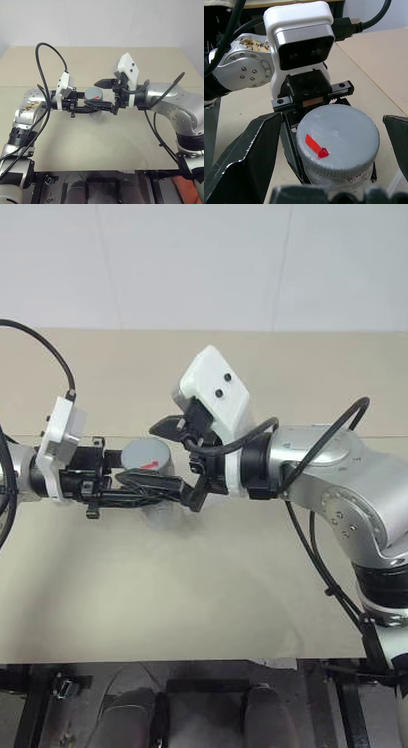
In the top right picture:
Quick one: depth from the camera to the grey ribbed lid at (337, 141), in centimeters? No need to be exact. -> 9 centimeters
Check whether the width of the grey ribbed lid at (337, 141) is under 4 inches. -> yes
